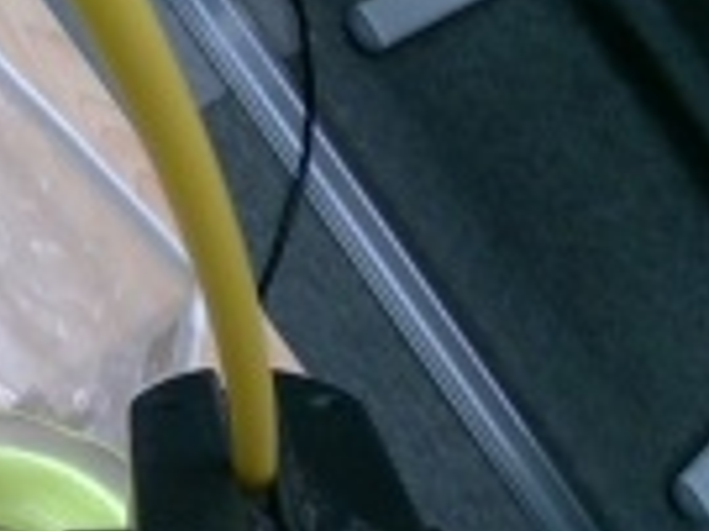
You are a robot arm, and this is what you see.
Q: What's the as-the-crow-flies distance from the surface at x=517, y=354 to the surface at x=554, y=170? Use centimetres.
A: 30.7 centimetres.
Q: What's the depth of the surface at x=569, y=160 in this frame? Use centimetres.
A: 177.8 centimetres.
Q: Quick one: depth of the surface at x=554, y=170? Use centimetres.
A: 175.4 centimetres.
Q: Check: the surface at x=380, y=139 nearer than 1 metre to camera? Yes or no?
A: No.
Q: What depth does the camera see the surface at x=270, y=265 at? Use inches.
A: 56.3 inches.
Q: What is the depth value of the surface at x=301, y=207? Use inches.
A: 58.5 inches.
